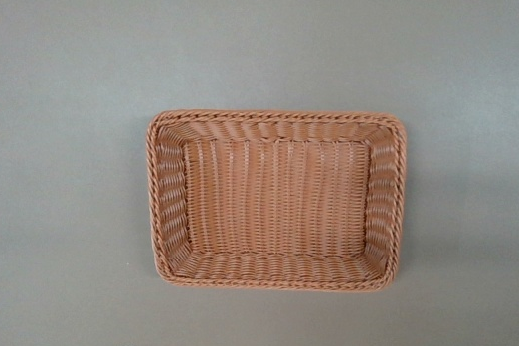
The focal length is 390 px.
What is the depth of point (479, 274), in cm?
60.2
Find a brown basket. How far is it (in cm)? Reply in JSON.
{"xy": [282, 200], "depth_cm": 58.5}
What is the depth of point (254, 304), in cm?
62.6
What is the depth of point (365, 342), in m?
0.633
